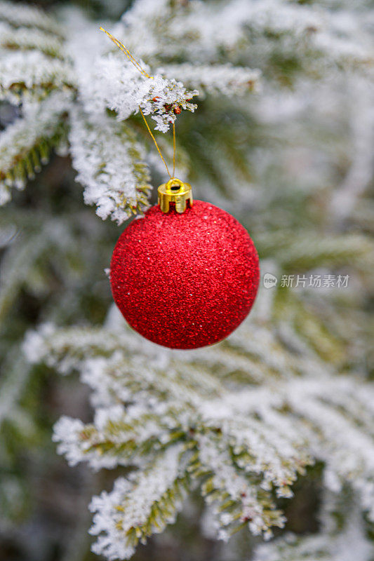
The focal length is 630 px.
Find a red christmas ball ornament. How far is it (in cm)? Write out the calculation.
Pixel: (184, 271)
Endpoints: (176, 179), (190, 347)
Apparent span = √((190 - 176)² + (347 - 179)²) = 169 px
True span ≈ 6.9 cm
Distance = focal length × true span / apparent span = 630 × 6.9 / 169 = 25.7 cm
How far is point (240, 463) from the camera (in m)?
0.27
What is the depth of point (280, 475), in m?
0.26
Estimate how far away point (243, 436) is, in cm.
27.7
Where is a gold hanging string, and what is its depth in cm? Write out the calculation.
Pixel: (144, 120)
Endpoints: (102, 27), (174, 173)
Apparent span = √((174 - 102)² + (173 - 27)²) = 163 px
True span ≈ 6.4 cm
Distance = focal length × true span / apparent span = 630 × 6.4 / 163 = 24.7 cm
